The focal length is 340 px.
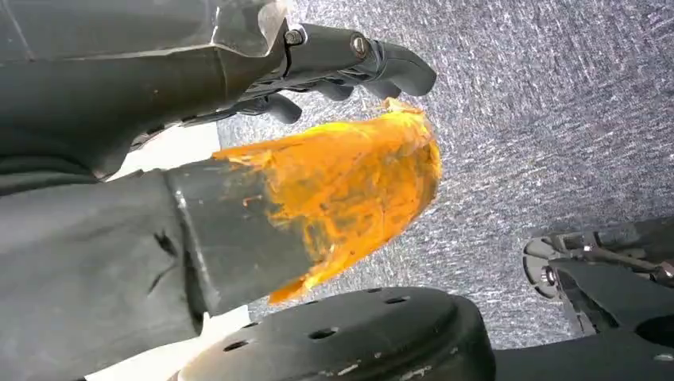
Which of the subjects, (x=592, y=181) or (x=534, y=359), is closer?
(x=534, y=359)

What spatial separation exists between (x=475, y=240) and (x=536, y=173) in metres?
0.123

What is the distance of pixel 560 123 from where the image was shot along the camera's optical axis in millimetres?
406

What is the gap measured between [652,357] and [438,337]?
9.9 cm

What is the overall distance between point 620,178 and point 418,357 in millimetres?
416

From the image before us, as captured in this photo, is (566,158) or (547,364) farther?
(566,158)

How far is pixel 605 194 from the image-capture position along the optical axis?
38.3cm

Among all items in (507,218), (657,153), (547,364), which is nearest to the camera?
(547,364)

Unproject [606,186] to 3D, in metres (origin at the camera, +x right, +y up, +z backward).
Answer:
(0.298, 0.006, -0.382)

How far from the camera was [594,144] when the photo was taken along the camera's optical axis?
1.266 ft

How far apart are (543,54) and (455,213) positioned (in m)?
0.236

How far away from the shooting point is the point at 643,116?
1.168 feet

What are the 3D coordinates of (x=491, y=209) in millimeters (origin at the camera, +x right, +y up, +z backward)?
(206, -23, -471)

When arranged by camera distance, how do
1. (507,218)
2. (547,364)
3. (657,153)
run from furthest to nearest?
1. (507,218)
2. (657,153)
3. (547,364)

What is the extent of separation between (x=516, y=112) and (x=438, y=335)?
428 mm

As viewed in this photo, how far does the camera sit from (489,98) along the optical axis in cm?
46.0

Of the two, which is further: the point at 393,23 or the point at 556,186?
the point at 393,23

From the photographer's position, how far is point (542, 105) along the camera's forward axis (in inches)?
16.43

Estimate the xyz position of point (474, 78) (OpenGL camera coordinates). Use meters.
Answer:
(0.182, 0.159, -0.471)

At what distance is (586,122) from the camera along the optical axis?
389mm

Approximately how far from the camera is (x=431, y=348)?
82 mm

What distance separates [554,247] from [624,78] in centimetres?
20.1

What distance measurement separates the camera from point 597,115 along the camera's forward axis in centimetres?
38.1
